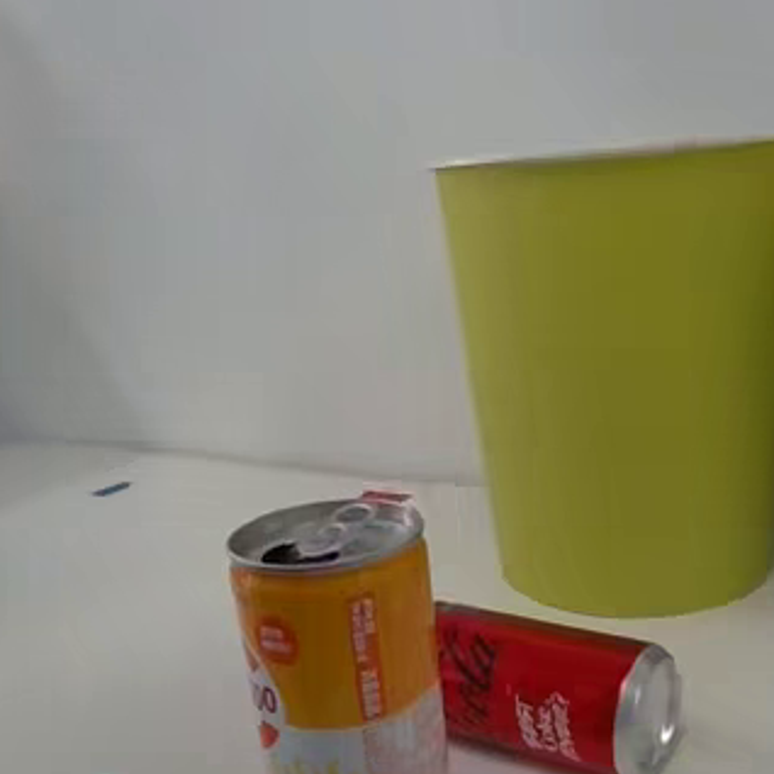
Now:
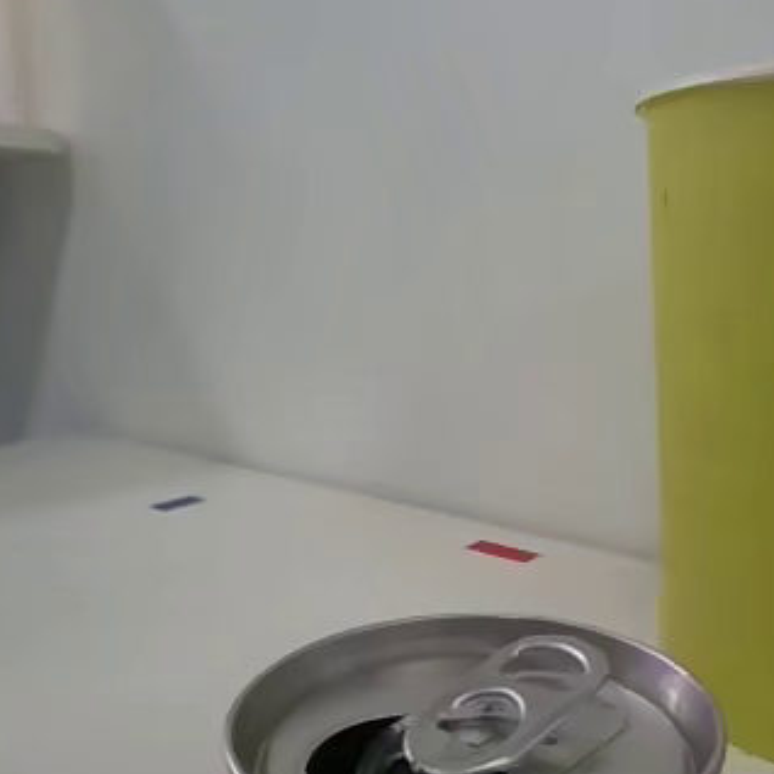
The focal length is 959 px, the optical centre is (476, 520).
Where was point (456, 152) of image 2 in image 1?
[310, 181]
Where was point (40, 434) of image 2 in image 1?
out of view
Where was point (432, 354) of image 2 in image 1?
[310, 344]
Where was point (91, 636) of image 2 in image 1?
[72, 594]
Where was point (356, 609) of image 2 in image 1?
hidden
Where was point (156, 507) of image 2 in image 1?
[95, 494]
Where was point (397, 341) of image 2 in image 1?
[281, 337]
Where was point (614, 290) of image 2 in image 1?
[447, 283]
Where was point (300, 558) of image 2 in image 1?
[224, 520]
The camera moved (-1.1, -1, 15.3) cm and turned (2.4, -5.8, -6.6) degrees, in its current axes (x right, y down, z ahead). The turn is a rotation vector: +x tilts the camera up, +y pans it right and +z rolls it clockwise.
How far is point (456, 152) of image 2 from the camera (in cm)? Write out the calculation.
In image 1: (310, 181)
Lens distortion: small
Corrected for the turn = (310, 181) rotated by (-2.4, 5.8, 6.6) degrees = (447, 218)
Shift in y = 218 - 152 = 66 px
Pixels from centre = 218 - 520 = -302 px
Depth = (focal length · move down - pixels from centre · move ahead) / shift = (959 · (-1) - (-302) · 15.3) / 66 = (-959 - (-4620.6)) / 66 = 3661.6 / 66 = 55.5 cm
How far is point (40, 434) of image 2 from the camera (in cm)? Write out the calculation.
In image 1: out of view, so can't triangulate
Depth ≈ 89.9 cm
